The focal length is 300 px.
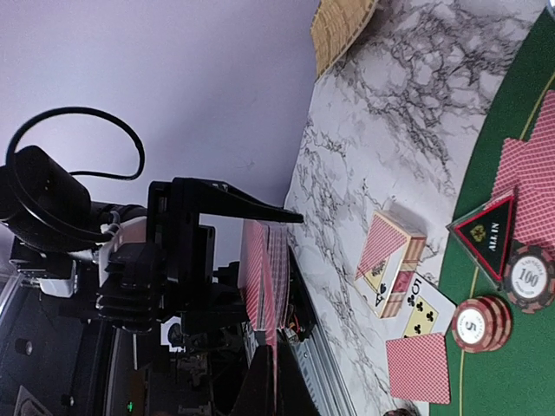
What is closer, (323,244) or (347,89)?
(347,89)

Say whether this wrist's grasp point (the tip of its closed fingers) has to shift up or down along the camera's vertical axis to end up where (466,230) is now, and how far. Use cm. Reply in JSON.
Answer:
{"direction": "up", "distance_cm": 3.4}

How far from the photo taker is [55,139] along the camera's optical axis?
0.52 meters

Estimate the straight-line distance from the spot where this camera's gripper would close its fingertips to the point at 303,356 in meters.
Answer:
0.44

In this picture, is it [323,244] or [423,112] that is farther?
[323,244]

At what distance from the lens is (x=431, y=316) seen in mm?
219

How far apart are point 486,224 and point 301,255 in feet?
1.27

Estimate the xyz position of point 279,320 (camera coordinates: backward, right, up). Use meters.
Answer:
(-0.165, 0.005, -0.066)

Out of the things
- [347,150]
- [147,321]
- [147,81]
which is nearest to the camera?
[147,321]

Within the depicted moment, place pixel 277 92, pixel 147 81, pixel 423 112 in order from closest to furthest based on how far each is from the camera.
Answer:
1. pixel 423 112
2. pixel 147 81
3. pixel 277 92

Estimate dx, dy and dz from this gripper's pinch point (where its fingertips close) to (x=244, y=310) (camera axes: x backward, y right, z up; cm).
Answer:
(-10.3, -1.9, -2.0)

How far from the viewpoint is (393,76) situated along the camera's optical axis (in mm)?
293

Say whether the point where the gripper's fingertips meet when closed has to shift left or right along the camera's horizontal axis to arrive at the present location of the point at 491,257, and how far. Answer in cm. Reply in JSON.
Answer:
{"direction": "right", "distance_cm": 15.1}

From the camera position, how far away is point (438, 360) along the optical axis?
0.20m

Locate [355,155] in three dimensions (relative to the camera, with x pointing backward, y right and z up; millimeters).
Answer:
(-374, 111, 65)

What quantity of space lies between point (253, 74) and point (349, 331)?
18.31 inches

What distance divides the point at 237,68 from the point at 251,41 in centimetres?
5.9

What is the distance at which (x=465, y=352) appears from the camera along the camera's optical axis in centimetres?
17.5

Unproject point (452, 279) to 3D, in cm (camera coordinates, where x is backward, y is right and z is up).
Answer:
(-20.3, 14.5, -5.9)

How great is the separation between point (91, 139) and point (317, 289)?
1.733 feet

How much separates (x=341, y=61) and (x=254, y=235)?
356 mm

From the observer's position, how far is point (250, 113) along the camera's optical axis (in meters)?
0.57

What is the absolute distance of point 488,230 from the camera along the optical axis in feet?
0.55

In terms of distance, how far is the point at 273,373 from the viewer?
0.08 meters

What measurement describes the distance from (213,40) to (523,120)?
49.6 centimetres

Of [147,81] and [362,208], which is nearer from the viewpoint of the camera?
[362,208]

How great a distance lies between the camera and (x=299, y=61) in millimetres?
526
